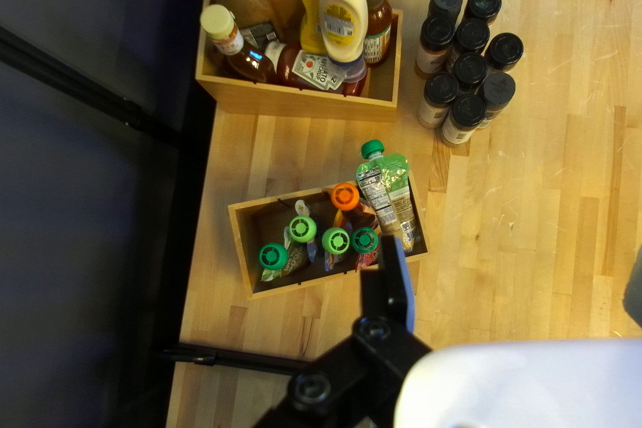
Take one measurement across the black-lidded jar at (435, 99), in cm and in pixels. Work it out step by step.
True span ~ 4.0 cm
Edges: (423, 93), (450, 106)
Apparent span = sqrt((450 - 423)**2 + (106 - 93)**2) = 30 px
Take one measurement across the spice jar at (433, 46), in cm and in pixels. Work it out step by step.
True span ~ 4.1 cm
Edges: (419, 42), (448, 52)
Apparent span = sqrt((448 - 419)**2 + (52 - 42)**2) = 31 px
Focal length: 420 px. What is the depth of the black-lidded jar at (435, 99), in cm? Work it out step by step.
Distance from the camera = focal length * true span / apparent span = 420 * 4.0 / 30 = 56.0 cm
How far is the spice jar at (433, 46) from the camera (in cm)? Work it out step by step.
Distance from the camera = focal length * true span / apparent span = 420 * 4.1 / 31 = 55.5 cm
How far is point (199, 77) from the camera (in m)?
0.550
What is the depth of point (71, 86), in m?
0.584
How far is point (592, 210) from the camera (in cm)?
62.4
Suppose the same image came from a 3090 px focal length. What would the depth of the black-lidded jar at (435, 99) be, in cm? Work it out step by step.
Distance from the camera = focal length * true span / apparent span = 3090 * 4.0 / 30 = 412.0 cm
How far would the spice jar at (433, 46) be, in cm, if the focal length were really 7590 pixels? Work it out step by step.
Distance from the camera = focal length * true span / apparent span = 7590 * 4.1 / 31 = 1003.8 cm
